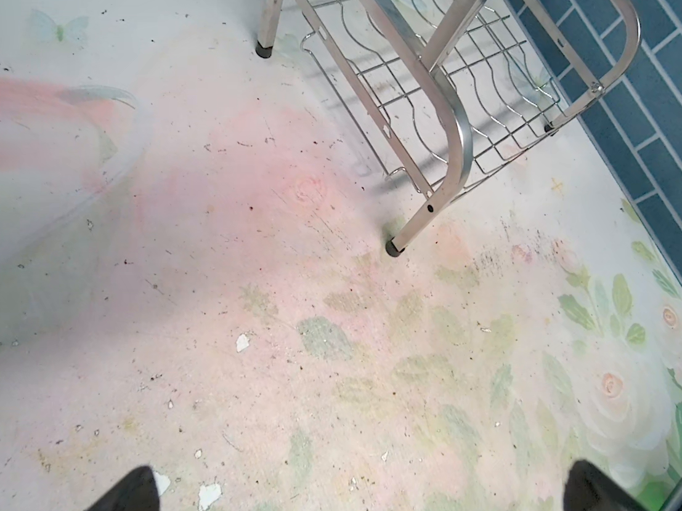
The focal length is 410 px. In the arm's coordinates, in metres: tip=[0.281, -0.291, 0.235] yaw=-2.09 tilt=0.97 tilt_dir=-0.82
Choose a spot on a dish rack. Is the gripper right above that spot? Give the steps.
Dish rack: at (454, 98)
Going straight down, the gripper lands at: (230, 453)
Offset right in the picture ≈ 0.093 m
Offset up in the picture ≈ 0.192 m
Picture right, in the arm's axes = (cos(yaw), sin(yaw)) = (cos(-2.09), sin(-2.09)) = (-0.496, -0.868)
Picture up, in the arm's axes = (-sin(yaw), cos(yaw)) = (0.868, -0.496)
Move = offset right * picture right + offset up * picture up = 0.093 * (-0.496, -0.868) + 0.192 * (0.868, -0.496) = (0.121, -0.176) m
Target = tip + move = (0.281, -0.291) + (0.121, -0.176) = (0.402, -0.467) m
Distance to move = sqrt(0.121^2 + (-0.176)^2) = 0.214 m
Lined up (within 0.02 m)? 0.214 >= 0.02, so no
